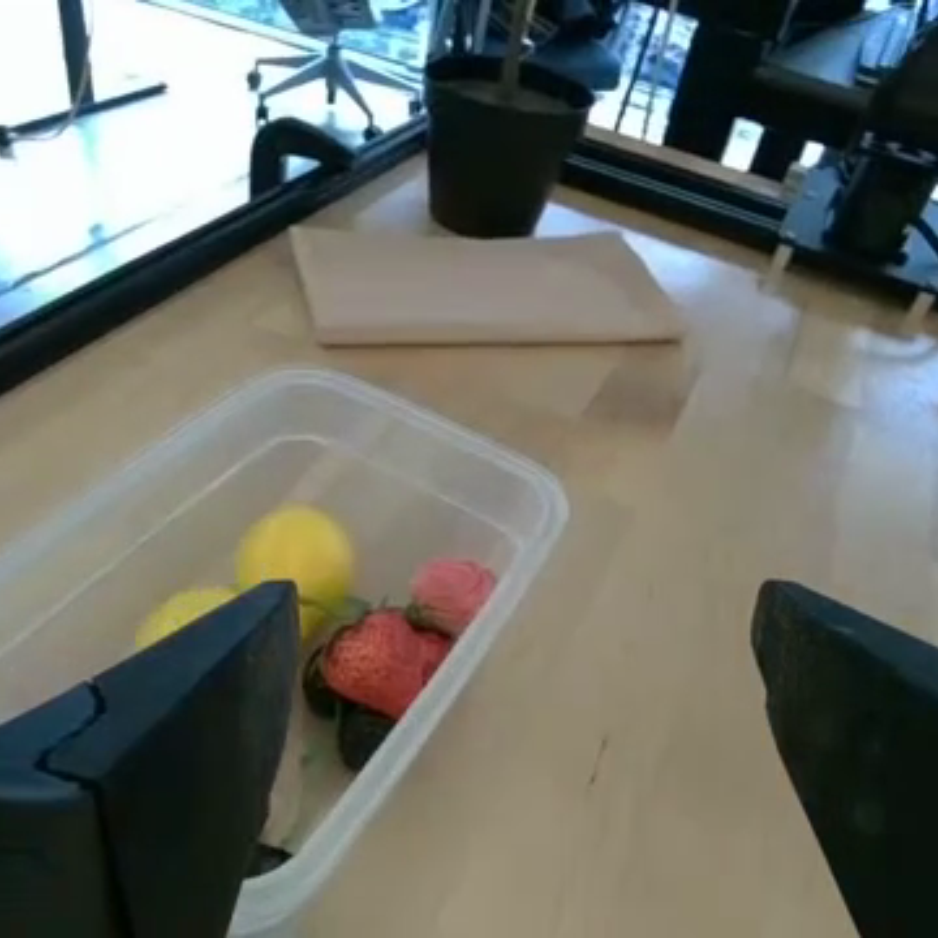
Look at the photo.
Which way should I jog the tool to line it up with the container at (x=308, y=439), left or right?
Looks like left.

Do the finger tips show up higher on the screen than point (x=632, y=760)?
Yes.

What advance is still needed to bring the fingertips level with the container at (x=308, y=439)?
Roughly 19.9 centimetres ahead of the tips.

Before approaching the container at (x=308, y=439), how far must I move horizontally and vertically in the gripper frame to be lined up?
Go 5.7 centimetres to the left and 3.7 centimetres down.

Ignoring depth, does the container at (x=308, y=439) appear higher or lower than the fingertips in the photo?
In the photo, the container at (x=308, y=439) appears higher than the fingertips.

